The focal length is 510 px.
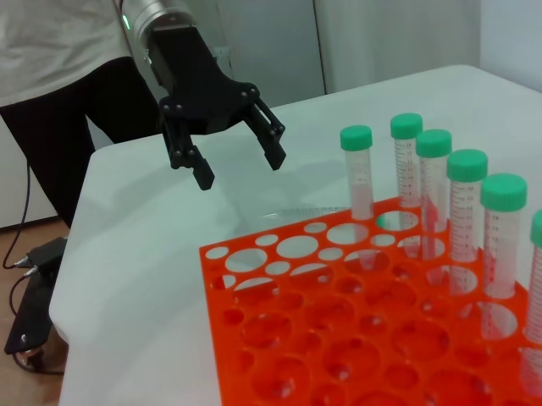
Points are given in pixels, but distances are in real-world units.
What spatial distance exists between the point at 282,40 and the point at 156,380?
196.6 centimetres

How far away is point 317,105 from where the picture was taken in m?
0.813

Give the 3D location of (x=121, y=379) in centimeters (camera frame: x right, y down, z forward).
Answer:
(-10.7, 12.1, 35.8)

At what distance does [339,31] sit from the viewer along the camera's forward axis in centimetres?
189.4

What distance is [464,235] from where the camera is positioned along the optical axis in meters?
0.296

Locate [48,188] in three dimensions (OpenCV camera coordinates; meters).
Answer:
(-0.580, -0.042, 1.316)

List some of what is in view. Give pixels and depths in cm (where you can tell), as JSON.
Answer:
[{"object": "person", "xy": [60, 93], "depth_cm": 119.6}, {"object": "floor", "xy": [48, 234]}]

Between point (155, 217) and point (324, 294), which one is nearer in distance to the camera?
point (324, 294)

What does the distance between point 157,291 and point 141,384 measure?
103 millimetres

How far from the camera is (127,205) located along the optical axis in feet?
1.961

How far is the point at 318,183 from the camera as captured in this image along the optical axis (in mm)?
580

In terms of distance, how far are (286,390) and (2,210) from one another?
7.520ft

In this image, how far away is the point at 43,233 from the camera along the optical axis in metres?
2.282

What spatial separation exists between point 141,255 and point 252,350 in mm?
252

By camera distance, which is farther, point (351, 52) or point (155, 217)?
point (351, 52)

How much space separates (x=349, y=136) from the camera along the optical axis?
1.071ft

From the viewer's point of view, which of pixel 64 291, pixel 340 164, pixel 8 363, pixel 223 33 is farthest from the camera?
pixel 223 33

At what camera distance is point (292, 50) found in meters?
2.166
